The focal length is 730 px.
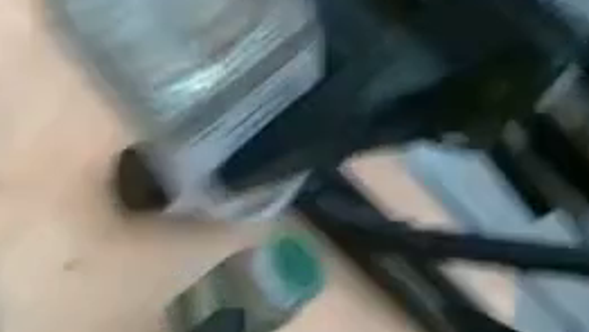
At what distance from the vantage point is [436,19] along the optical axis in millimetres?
176

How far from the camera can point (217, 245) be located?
1.748ft

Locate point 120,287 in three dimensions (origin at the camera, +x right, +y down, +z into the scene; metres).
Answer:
(-0.110, 0.077, 0.456)

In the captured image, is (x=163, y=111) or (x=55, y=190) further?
(x=55, y=190)

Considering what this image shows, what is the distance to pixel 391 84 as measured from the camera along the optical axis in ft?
0.56

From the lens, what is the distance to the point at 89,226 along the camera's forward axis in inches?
18.25

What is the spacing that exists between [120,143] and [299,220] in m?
0.17

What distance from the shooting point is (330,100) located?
0.551 ft

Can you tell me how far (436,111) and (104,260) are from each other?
12.70 inches

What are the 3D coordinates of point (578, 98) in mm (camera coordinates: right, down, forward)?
(75, -18, 196)

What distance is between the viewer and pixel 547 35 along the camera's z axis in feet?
0.56

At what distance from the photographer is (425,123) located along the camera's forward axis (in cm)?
19.0

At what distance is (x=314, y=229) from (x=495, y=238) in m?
0.15

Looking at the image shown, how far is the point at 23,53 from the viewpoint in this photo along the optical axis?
19.93 inches

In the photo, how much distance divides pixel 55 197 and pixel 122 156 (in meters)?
0.06

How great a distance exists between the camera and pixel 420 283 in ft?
2.13

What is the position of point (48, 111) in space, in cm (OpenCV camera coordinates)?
(-16.8, -3.7, 49.4)

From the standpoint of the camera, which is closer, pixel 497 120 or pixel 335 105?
pixel 335 105

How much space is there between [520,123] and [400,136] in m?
0.04

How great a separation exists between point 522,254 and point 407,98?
0.43 m

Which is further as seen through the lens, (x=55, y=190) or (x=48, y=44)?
(x=48, y=44)

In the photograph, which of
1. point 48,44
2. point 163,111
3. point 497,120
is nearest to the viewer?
point 163,111

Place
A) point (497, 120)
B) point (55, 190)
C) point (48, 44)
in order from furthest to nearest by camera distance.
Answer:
point (48, 44) → point (55, 190) → point (497, 120)
